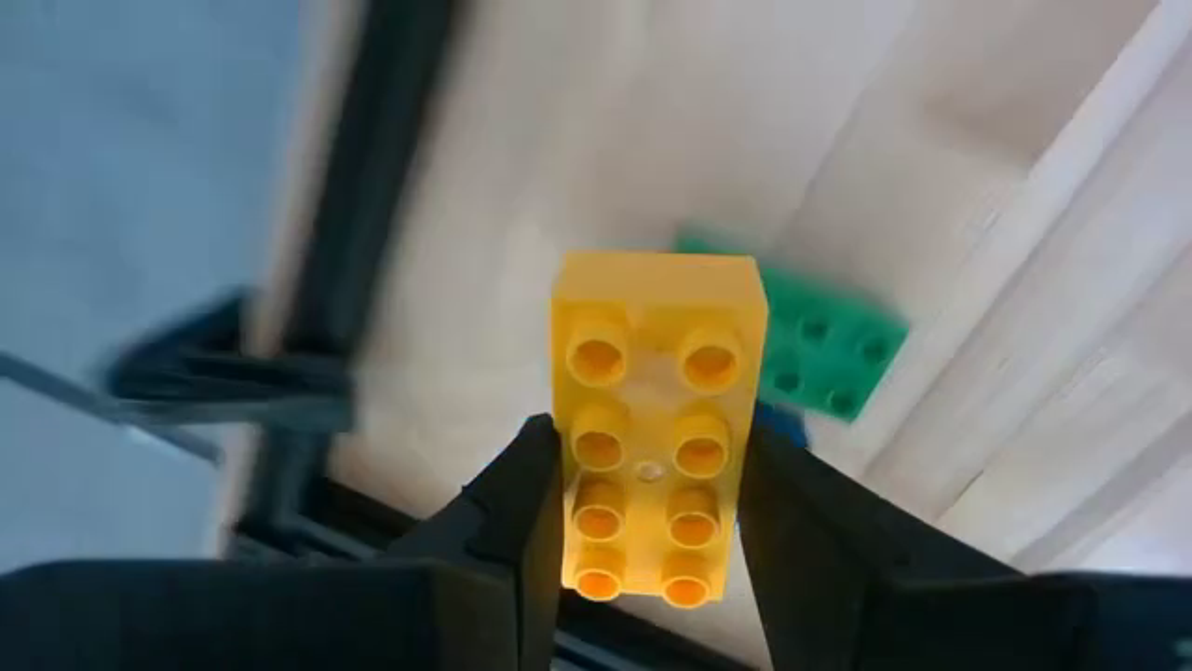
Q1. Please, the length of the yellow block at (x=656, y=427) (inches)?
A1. 2.4

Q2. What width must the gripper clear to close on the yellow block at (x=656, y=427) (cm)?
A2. 3.1

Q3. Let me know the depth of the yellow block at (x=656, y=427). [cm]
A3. 9.5

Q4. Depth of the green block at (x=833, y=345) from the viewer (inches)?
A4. 6.1

